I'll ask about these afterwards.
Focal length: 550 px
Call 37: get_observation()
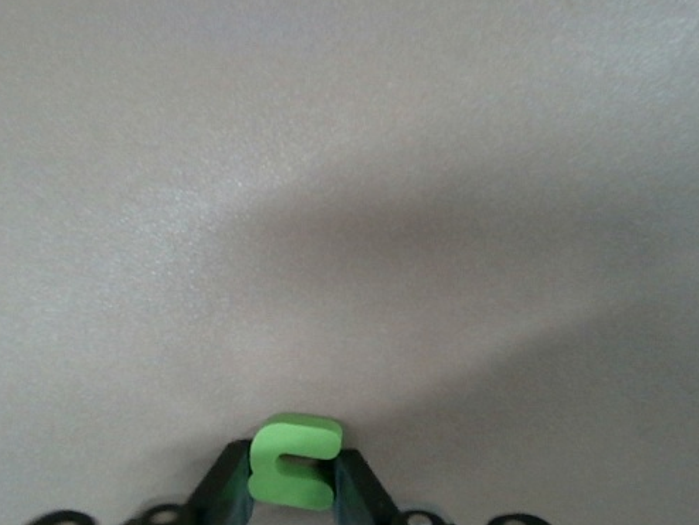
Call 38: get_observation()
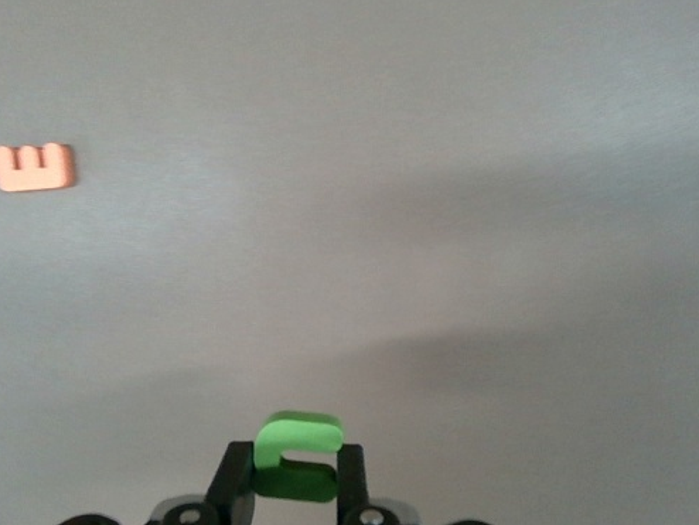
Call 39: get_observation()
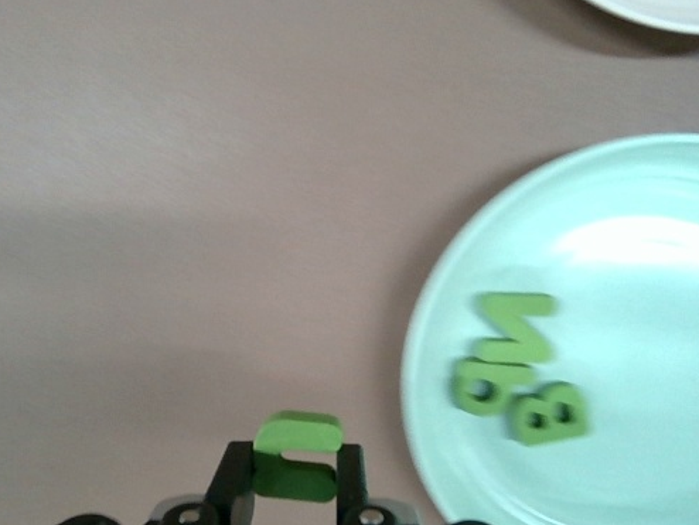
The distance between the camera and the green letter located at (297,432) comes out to 0.152 m.
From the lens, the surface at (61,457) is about 0.267 m away.
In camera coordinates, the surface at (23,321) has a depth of 0.261 m.
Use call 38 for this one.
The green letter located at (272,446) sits 0.148 m from the camera.
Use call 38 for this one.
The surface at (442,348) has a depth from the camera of 0.261 m.
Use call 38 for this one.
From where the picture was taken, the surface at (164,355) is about 0.262 m away.
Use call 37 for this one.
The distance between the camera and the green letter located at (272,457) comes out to 0.144 m.
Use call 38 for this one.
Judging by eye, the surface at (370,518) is 0.115 m from the camera.
